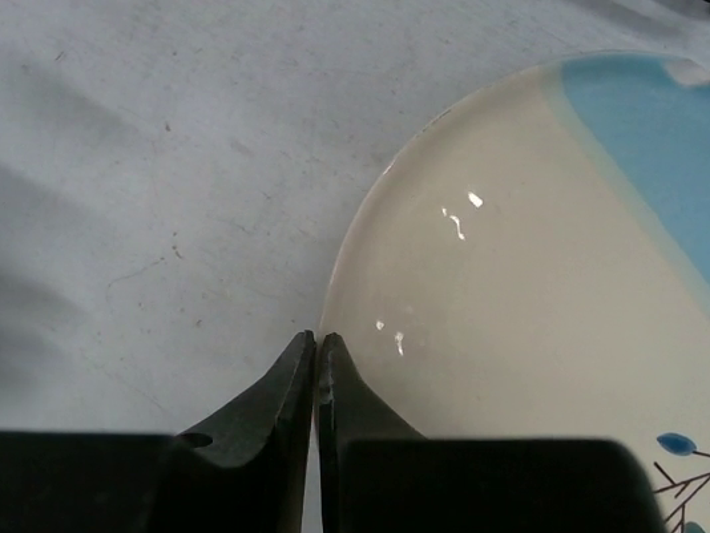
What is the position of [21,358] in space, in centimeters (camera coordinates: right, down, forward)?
(-15.6, 4.3, 23.6)

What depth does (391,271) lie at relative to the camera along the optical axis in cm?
16.0

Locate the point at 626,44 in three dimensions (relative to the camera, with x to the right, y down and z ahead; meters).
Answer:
(0.110, -0.089, 0.215)

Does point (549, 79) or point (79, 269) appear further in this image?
point (79, 269)

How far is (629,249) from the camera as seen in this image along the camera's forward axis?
0.573ft

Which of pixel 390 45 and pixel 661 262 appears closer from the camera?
pixel 661 262

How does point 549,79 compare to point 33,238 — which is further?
point 33,238

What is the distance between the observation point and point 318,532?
0.211 metres

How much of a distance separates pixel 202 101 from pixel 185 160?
28mm

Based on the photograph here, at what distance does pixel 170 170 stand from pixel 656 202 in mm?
194

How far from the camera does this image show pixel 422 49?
0.740 ft

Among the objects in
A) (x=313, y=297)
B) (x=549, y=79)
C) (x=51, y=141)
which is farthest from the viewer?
(x=51, y=141)

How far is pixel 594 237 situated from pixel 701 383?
66 mm

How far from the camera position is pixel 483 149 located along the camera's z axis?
0.545 ft

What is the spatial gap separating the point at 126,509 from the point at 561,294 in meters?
0.159

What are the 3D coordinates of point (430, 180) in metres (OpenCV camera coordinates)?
(0.023, -0.026, 0.162)

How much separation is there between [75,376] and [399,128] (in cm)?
18.3

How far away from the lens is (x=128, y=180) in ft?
0.779

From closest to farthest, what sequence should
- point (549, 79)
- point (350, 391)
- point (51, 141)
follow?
point (350, 391), point (549, 79), point (51, 141)

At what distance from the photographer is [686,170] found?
0.578ft

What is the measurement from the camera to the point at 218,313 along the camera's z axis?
0.226 meters

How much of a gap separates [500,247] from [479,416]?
0.055 metres

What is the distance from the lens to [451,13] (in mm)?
225
